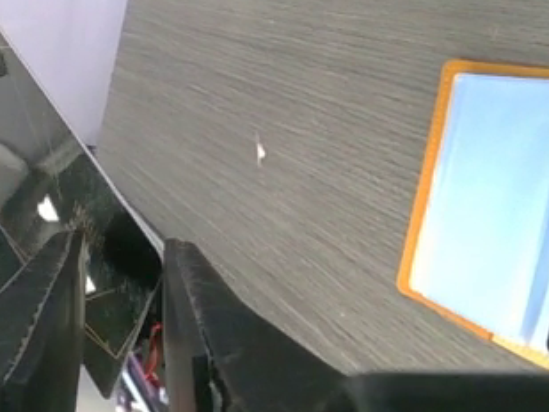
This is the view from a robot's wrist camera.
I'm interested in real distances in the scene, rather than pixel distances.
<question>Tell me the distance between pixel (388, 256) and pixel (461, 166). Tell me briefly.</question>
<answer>The distance is about 64 millimeters.</answer>
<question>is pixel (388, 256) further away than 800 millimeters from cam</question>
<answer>No.</answer>
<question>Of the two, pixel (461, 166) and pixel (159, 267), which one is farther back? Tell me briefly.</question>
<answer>Pixel (461, 166) is deeper.</answer>
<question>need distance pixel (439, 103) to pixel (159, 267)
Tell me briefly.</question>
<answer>The distance is about 230 millimeters.</answer>
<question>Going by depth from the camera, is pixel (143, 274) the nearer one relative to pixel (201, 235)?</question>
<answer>Yes.</answer>
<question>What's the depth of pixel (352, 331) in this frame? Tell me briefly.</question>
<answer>Close to 393 millimeters.</answer>
